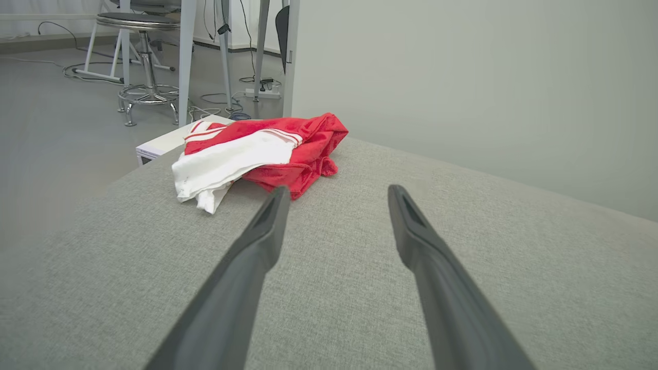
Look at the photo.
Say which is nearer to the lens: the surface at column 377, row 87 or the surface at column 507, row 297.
The surface at column 507, row 297.
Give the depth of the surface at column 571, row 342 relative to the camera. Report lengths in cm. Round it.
20 cm.
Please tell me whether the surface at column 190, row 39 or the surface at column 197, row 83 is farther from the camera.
The surface at column 197, row 83.
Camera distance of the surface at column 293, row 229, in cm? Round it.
27 cm.
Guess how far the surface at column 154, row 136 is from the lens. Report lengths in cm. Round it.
113 cm.
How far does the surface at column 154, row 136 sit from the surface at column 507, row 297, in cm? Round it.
134 cm.
